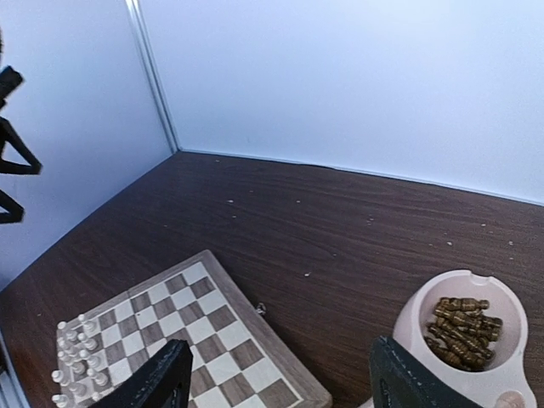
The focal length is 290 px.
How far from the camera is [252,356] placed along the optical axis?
277 mm

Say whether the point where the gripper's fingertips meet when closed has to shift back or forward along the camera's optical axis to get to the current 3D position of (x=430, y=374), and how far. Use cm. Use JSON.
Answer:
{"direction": "back", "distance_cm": 2.9}

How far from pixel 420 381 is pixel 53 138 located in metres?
0.810

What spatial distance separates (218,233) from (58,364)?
35.5cm

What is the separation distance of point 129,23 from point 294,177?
2.216 feet

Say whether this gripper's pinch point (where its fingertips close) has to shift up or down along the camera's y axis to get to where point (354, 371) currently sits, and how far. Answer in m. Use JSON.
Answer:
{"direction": "down", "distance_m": 0.127}

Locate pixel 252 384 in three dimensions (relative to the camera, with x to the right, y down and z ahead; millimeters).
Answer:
(-24, 183, 249)

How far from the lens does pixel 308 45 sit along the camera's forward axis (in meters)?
0.521

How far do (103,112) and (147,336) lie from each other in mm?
641

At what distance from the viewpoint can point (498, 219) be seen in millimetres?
396

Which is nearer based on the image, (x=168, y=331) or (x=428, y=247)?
(x=168, y=331)

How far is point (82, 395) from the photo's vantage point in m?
0.236

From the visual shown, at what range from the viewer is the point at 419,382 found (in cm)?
6.1

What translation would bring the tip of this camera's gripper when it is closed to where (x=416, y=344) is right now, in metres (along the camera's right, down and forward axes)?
(0.130, 0.080, 0.135)

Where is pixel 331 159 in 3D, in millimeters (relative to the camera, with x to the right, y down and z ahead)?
(124, -97, 646)

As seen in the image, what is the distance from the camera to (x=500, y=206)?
419 mm

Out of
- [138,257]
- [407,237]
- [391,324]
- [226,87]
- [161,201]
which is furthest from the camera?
[226,87]

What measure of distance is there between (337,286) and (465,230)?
0.772ft

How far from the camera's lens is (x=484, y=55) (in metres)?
0.356

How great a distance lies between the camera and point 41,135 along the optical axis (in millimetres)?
531

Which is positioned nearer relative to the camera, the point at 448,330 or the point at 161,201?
the point at 448,330

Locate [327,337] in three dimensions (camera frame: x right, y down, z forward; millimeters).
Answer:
(59, 157, 306)

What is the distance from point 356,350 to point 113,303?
0.337m

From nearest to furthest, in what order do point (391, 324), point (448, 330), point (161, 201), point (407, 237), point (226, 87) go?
1. point (448, 330)
2. point (391, 324)
3. point (407, 237)
4. point (161, 201)
5. point (226, 87)

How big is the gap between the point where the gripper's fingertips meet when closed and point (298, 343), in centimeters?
24.1

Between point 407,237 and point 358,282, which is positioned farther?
point 407,237

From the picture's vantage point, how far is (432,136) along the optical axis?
491 millimetres
